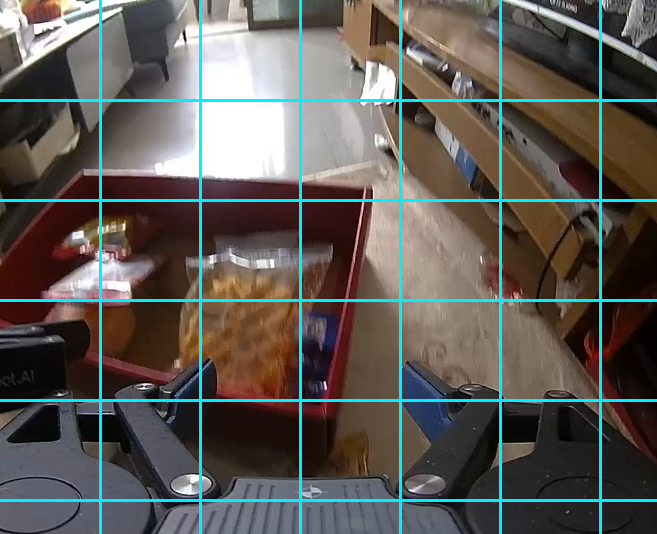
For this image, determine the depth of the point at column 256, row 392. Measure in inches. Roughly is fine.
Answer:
8 inches
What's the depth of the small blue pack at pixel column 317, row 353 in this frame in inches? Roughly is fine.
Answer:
10 inches
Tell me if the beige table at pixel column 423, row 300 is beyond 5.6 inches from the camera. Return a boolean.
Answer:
true
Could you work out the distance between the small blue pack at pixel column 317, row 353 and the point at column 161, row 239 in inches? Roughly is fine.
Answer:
8 inches
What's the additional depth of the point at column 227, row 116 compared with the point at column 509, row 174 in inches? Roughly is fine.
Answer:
30 inches
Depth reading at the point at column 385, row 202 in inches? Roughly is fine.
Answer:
15 inches
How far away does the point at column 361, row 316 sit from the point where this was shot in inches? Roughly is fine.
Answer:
12 inches
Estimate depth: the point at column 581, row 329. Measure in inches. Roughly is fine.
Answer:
15 inches
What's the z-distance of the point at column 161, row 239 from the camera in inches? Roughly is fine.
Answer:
14 inches
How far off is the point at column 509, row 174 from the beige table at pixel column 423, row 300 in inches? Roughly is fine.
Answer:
9 inches
